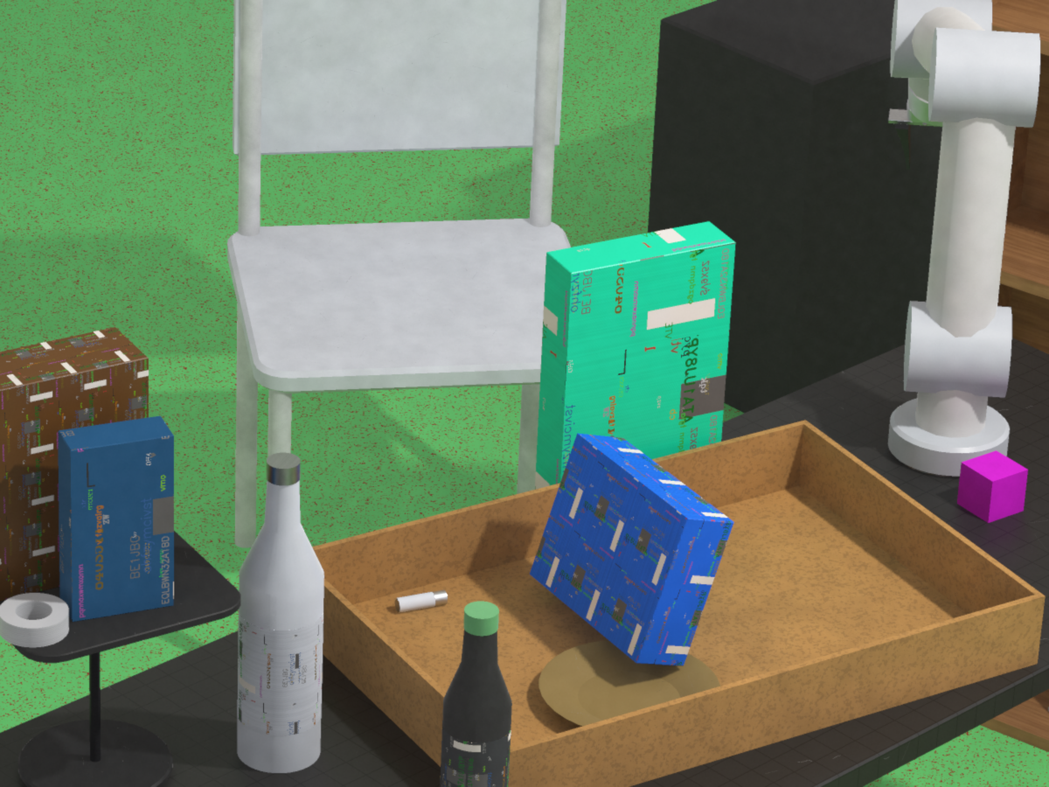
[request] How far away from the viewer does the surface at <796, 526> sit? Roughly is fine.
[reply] 4.2 meters.
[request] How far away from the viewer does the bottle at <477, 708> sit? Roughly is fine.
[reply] 3.6 meters.
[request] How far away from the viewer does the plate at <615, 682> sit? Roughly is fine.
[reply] 3.9 meters.
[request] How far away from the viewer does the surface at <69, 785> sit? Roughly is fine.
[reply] 3.7 meters.
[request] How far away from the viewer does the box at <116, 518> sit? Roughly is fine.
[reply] 3.5 meters.
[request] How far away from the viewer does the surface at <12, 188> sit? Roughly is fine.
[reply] 6.5 meters.
